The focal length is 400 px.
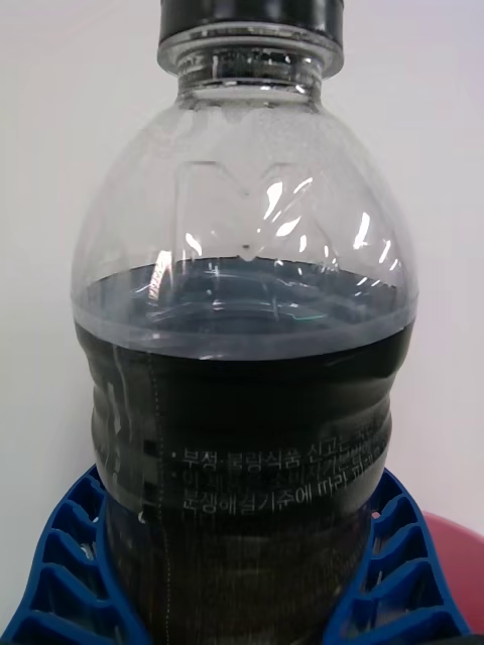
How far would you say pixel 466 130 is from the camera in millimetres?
248

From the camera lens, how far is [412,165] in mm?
239

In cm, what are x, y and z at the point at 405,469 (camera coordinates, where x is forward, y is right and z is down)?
(30.1, 12.6, 11.1)

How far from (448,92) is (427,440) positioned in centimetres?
24.0

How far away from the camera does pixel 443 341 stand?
28.3 cm

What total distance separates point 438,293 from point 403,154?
96 mm

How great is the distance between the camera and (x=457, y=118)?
24.3 centimetres

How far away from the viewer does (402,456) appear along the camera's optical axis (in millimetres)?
296

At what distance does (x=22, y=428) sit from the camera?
0.183 m

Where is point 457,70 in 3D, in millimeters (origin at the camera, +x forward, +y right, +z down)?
(236, 130, -153)

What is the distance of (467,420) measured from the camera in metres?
0.318

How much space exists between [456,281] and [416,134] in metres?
0.103

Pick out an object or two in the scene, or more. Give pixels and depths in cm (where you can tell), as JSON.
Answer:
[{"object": "pink bin", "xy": [453, 544], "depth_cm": 27.3}, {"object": "dark cap", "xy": [252, 15]}]

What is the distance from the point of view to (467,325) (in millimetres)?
290
